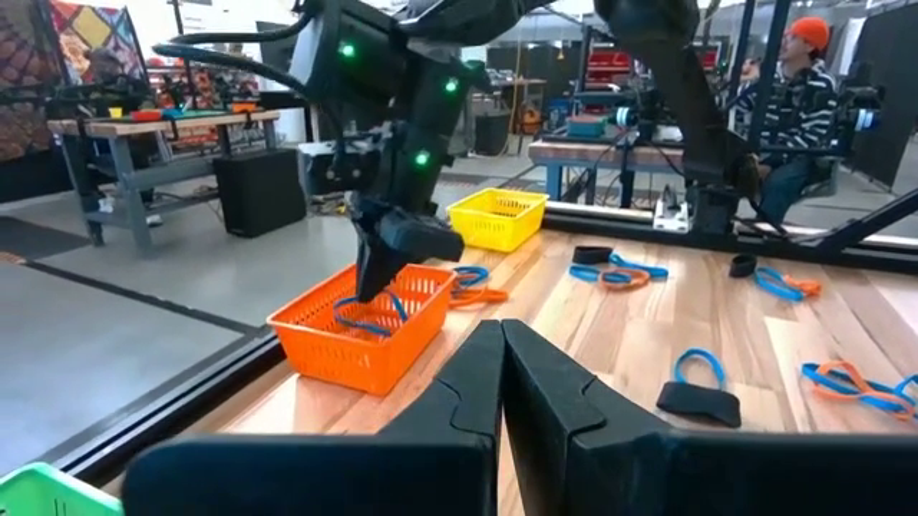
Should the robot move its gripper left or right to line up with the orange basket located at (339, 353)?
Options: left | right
left
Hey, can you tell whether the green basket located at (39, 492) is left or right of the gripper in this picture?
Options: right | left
left
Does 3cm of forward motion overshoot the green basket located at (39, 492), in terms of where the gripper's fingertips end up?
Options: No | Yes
No
